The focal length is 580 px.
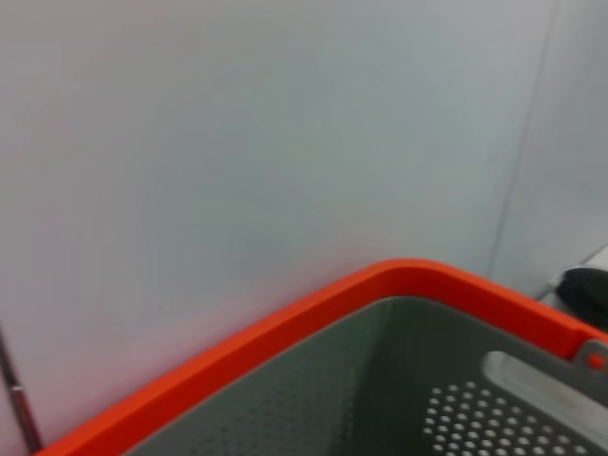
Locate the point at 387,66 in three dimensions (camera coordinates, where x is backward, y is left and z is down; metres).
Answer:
(-0.305, -0.047, -0.087)

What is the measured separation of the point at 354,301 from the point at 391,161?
87mm

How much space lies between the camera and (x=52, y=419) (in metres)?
0.258

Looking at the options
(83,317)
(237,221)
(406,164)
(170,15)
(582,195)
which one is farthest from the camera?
(582,195)

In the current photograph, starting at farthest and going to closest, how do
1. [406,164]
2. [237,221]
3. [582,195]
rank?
[582,195] > [406,164] > [237,221]

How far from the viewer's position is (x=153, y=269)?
0.852 ft

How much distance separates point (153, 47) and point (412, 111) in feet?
0.565

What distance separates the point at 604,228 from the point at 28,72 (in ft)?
2.248

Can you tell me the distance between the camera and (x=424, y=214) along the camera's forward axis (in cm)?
39.8

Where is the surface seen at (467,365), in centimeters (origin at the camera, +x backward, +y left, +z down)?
(-37.1, -10.9, 8.5)

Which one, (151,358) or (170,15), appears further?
(151,358)

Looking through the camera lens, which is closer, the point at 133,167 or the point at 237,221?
the point at 133,167

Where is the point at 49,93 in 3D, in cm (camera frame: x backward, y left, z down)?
(-19.9, 8.4, -4.7)

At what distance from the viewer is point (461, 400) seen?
0.385 m

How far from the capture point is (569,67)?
454mm

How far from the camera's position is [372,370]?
0.391 meters

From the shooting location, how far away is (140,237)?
248 mm

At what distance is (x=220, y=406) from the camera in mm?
305

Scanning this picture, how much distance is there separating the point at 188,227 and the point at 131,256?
0.029 metres

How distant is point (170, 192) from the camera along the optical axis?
248mm

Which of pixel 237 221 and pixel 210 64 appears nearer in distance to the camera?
pixel 210 64

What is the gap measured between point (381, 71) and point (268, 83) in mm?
75

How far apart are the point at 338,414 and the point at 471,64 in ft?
0.797
